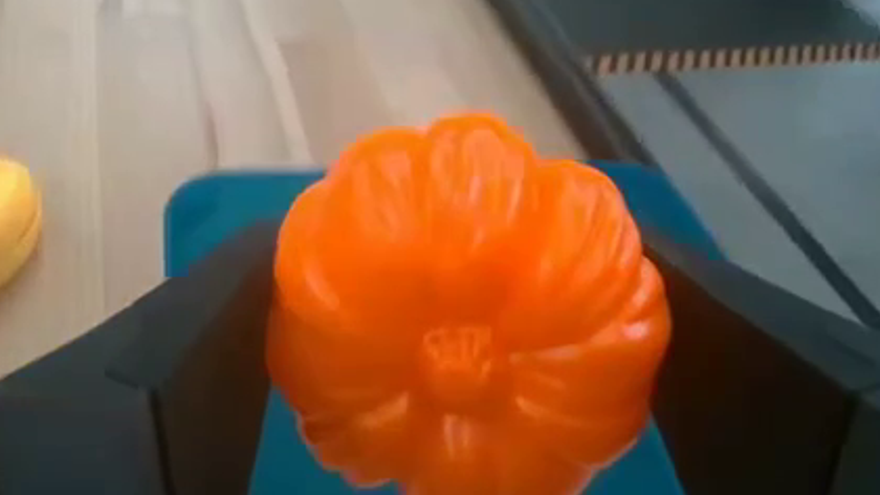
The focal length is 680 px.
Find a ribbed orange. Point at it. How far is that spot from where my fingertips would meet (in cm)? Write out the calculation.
Where the fingertips would meet: at (439, 265), depth ≈ 10.9 cm
Ribbed orange: at (468, 307), depth ≈ 8.1 cm
Forward = object depth - fingertip depth = 8.1 - 10.9 = -2.8 cm
Right of the fingertips ≈ 0.1 cm
Down from the fingertips ≈ 0.0 cm
Distance = √(forward² + right² + down²) = √((-2.8)² + 0.1² + 0.0²) = 2.8 cm
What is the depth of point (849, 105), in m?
2.047
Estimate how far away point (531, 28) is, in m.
0.412
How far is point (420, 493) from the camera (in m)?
0.086
